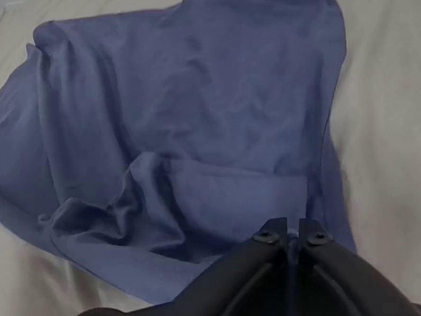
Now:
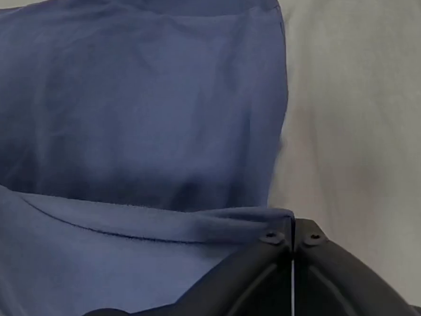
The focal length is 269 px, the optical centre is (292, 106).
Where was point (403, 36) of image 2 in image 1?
out of view
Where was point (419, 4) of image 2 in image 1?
out of view
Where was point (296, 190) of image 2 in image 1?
[376, 217]
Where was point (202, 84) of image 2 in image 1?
[282, 132]
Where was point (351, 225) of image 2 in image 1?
out of view
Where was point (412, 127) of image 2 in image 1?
out of view
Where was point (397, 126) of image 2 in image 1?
out of view
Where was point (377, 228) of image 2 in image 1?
out of view
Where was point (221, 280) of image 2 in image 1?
on the gripper
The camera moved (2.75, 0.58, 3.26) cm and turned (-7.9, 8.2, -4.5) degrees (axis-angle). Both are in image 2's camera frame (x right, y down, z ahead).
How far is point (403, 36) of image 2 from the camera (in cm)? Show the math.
Match in image 1: out of view, so can't triangulate
Depth ≈ 25.8 cm
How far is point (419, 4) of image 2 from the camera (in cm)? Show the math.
Match in image 1: out of view, so can't triangulate
Depth ≈ 28.9 cm
